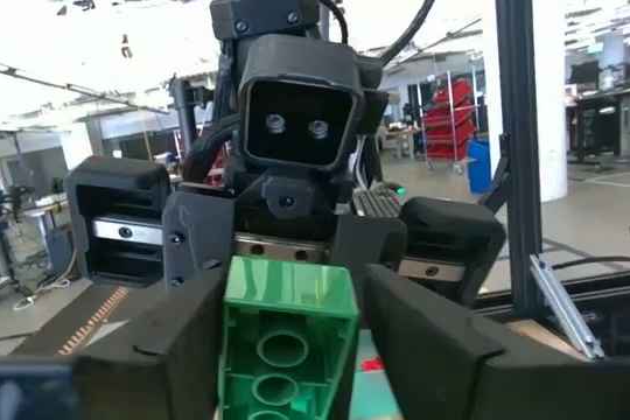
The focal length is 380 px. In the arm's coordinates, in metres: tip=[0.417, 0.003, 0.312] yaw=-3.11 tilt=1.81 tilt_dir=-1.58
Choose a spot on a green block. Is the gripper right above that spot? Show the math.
Green block: pixel (288, 301)
Spot straight below the gripper: (308, 347)
Offset right in the picture: about -0.003 m
Offset up in the picture: about -0.015 m (measured in the arm's xy plane; from this camera angle, the point appears above the landing spot)
Picture right, in the arm's axes = (cos(yaw), sin(yaw)) = (cos(-3.11), sin(-3.11)) = (-1.000, -0.032)
Picture up, in the arm's axes = (-sin(yaw), cos(yaw)) = (0.032, -1.000)
Move = offset right * picture right + offset up * picture up = -0.003 * (-1.000, -0.032) + (-0.015) * (0.032, -1.000) = (0.003, 0.015) m
Target = tip + move = (0.417, 0.003) + (0.003, 0.015) = (0.420, 0.018) m
Distance to move = sqrt(0.003^2 + 0.015^2) = 0.015 m
Lined up (within 0.02 m)? 0.015 < 0.02, so yes
